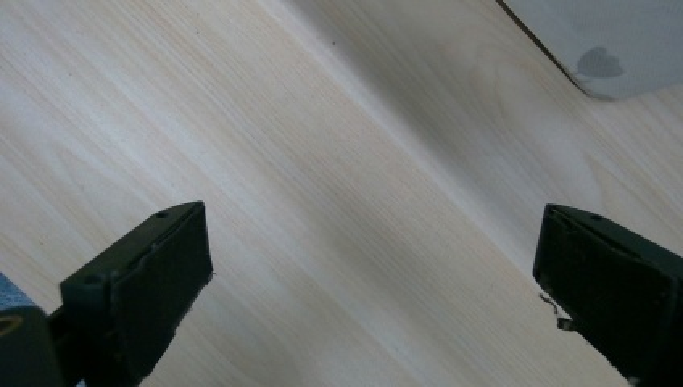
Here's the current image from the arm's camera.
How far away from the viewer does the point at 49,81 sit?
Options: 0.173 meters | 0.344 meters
0.173 meters

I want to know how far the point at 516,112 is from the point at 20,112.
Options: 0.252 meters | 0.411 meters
0.252 meters

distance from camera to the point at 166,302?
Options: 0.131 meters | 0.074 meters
0.074 meters

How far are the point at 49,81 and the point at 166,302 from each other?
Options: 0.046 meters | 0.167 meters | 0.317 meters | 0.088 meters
0.167 meters

